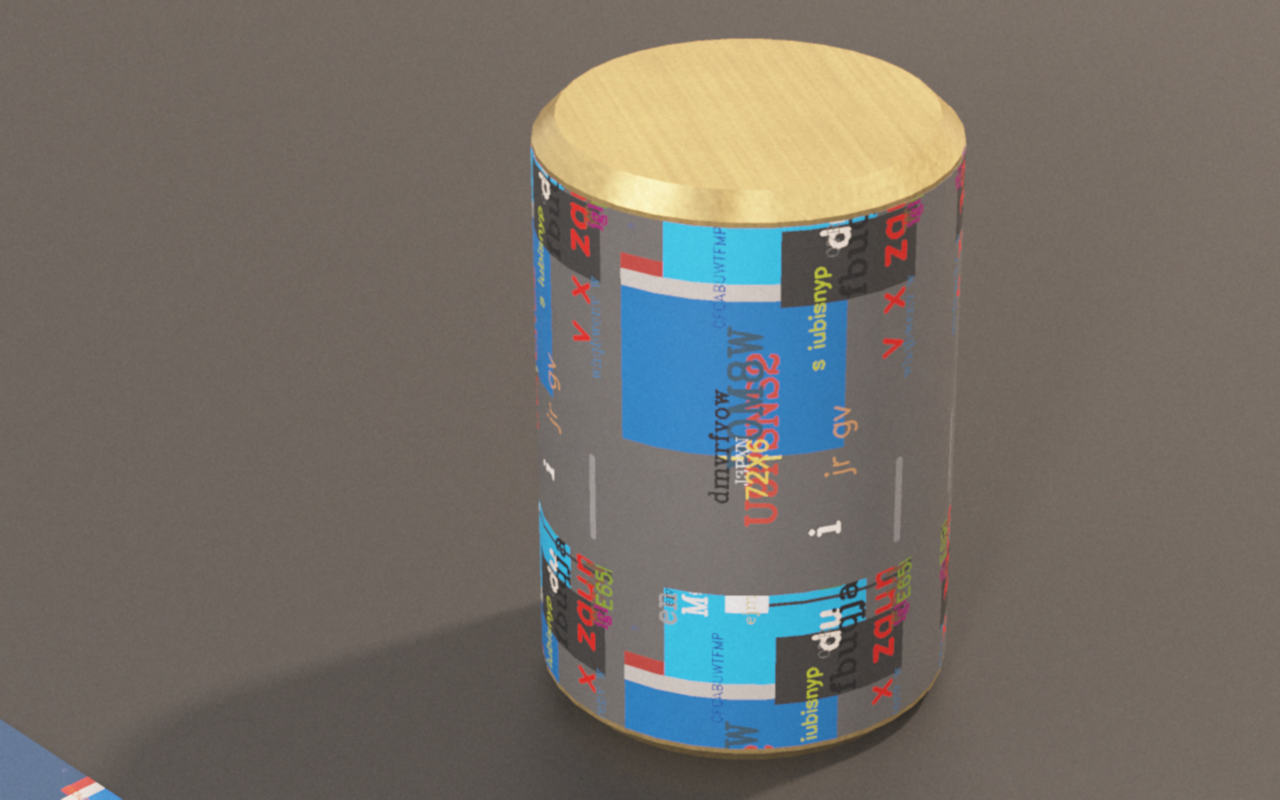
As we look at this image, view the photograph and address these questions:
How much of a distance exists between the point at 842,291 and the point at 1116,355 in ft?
0.642

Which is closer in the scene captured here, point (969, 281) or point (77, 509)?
point (77, 509)

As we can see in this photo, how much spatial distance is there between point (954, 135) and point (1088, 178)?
255mm

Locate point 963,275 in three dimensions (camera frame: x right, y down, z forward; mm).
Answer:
(74, -28, 776)

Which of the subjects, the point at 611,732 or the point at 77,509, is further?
the point at 77,509

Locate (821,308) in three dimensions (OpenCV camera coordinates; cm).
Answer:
(3.0, -1.5, 55.8)

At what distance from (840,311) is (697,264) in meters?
0.025

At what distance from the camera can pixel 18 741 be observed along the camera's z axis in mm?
607

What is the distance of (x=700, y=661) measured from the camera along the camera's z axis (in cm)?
58.8

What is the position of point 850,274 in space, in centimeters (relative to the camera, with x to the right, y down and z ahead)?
(3.4, -2.1, 55.7)

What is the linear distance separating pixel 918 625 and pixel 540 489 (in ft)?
0.234

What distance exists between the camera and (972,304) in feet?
2.503

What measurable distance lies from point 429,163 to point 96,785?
0.274 meters

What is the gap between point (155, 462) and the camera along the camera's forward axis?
700mm

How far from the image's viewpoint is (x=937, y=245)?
570 millimetres

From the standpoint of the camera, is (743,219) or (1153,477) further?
(1153,477)

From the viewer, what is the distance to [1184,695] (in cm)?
61.9

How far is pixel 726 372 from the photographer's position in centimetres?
56.2

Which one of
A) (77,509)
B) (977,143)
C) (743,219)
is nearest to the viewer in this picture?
(743,219)

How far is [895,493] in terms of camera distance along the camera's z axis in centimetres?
58.3

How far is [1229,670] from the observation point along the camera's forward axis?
2.056ft

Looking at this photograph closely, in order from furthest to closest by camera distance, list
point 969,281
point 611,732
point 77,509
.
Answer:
point 969,281, point 77,509, point 611,732

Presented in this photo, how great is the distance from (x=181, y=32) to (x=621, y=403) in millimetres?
374
